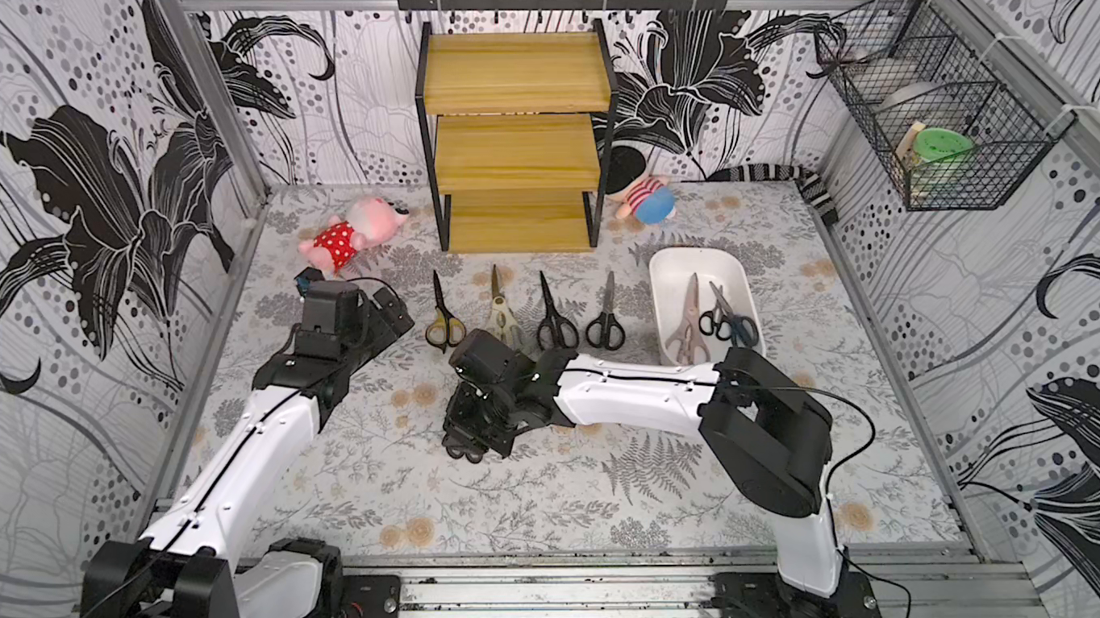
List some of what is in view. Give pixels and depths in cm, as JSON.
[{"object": "green lid in basket", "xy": [931, 144], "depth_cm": 81.0}, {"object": "wooden three tier shelf", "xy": [515, 122], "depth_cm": 113.4}, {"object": "striped plush tail", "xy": [810, 181], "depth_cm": 123.4}, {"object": "black wire basket", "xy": [955, 118], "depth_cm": 91.2}, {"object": "blue pink plush toy", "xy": [651, 201], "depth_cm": 113.8}]
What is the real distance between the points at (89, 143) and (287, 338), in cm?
40.5
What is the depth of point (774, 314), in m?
1.04
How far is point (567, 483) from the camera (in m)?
0.86
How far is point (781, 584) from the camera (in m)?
0.66
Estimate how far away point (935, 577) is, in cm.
78.1
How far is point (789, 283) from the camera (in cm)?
108.2
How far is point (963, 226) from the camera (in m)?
0.89
